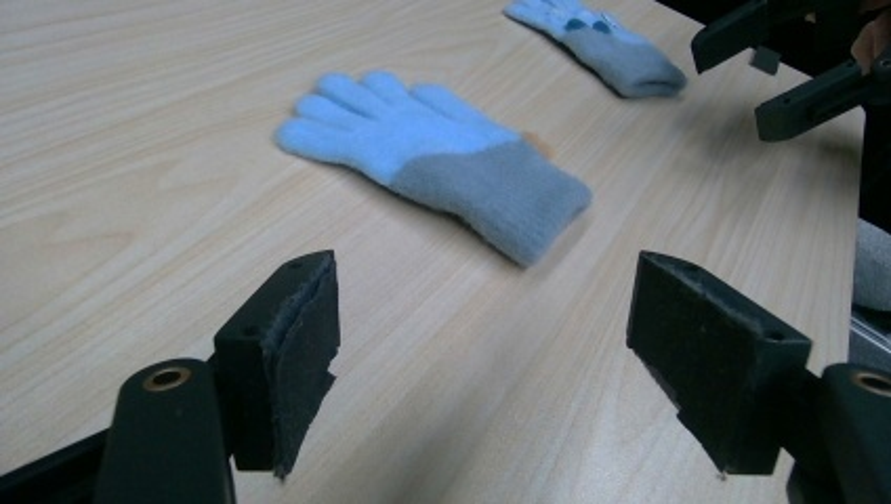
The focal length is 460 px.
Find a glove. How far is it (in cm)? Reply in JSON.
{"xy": [404, 133], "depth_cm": 20.0}
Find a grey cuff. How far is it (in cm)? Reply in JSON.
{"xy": [499, 185], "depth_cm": 18.1}
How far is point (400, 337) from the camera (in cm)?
15.1
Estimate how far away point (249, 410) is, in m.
0.07
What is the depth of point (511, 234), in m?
0.17
